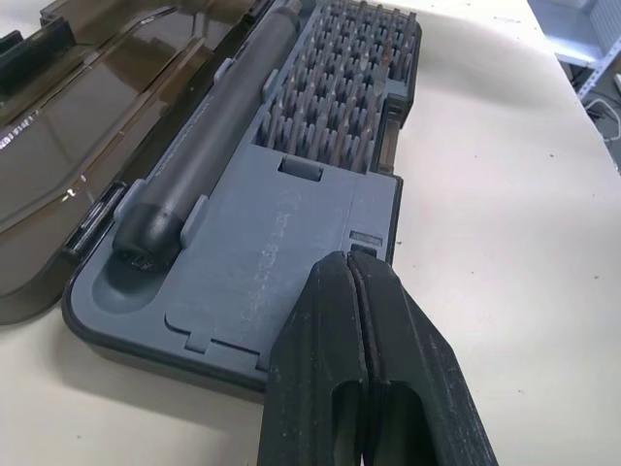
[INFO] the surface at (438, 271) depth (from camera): 127 millimeters
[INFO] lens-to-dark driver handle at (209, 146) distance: 113 millimeters
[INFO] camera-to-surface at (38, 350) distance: 96 millimeters
